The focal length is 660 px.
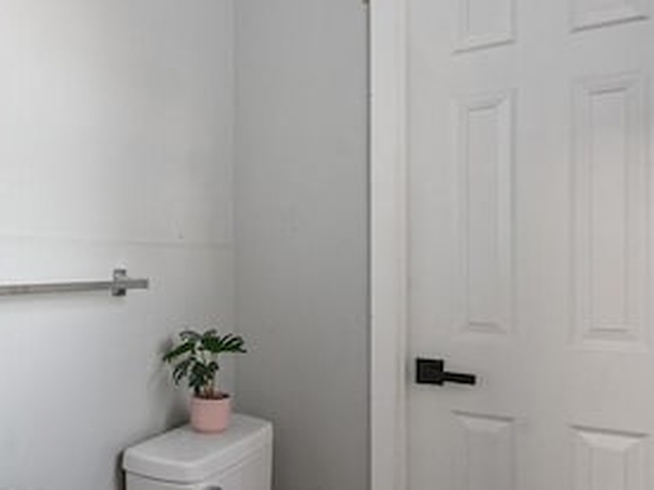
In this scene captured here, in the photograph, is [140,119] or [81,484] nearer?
[81,484]

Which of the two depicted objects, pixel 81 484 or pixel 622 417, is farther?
pixel 622 417

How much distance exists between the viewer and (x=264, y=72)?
179 centimetres

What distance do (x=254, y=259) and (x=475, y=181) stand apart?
1.86ft

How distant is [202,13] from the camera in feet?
5.55

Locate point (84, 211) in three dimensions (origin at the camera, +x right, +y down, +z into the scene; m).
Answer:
(-0.48, -0.07, 1.23)

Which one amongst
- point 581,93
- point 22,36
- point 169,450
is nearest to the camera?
point 22,36

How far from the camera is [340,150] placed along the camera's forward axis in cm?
170

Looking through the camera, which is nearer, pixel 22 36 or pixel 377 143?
pixel 22 36

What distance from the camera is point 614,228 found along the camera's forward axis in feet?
4.96

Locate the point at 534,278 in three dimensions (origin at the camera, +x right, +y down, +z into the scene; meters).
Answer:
(0.42, 0.07, 1.55)

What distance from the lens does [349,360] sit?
1.67m

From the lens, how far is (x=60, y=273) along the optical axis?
116 cm

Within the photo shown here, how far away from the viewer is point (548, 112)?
155 cm

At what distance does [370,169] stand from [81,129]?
71cm

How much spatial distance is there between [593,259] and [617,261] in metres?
0.04

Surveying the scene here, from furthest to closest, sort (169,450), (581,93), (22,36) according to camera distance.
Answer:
(581,93) → (169,450) → (22,36)

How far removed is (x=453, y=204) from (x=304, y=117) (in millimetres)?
434

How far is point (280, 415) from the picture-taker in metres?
1.72

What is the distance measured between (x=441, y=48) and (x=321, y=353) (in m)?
0.77

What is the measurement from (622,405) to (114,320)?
1038mm

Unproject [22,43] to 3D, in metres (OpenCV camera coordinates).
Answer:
(-0.54, -0.36, 1.09)

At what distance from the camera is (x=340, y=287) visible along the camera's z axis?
168 centimetres
